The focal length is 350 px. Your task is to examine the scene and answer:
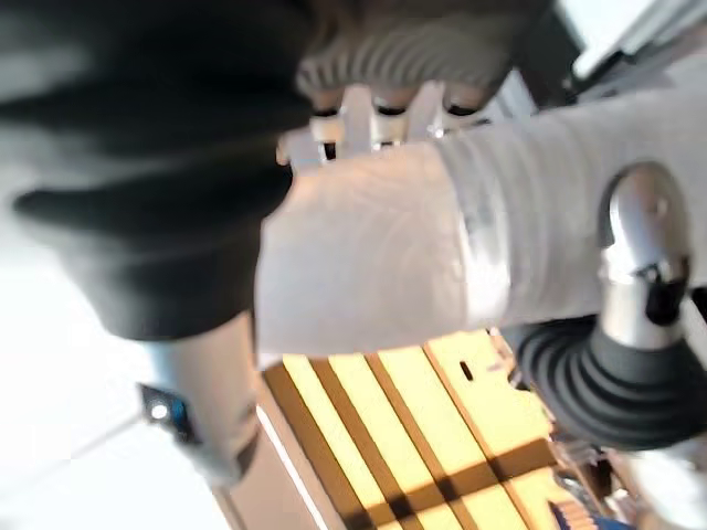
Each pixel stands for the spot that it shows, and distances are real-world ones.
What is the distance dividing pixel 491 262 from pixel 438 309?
0.89 inches

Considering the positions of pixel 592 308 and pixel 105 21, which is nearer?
pixel 105 21

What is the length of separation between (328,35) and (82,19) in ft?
0.14

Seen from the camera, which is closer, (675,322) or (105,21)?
(105,21)

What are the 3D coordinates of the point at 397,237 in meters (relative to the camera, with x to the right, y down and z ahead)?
(0.019, -0.014, 0.111)

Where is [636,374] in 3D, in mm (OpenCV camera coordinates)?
(102, 32, 118)

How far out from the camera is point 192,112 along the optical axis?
47 mm

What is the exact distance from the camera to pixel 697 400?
12.1 cm

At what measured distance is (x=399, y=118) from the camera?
0.490ft

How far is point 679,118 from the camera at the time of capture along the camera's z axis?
4.26 inches

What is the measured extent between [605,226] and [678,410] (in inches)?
2.95

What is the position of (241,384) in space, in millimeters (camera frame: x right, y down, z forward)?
(-22, 23, 78)

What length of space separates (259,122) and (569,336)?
14.7 cm

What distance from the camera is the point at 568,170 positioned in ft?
0.35

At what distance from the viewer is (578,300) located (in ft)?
0.39

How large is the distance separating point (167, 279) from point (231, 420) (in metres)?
0.04

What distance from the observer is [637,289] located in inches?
4.08

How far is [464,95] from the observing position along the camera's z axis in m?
0.11

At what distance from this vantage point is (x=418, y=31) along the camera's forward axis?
70 millimetres

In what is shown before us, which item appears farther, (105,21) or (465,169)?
(465,169)
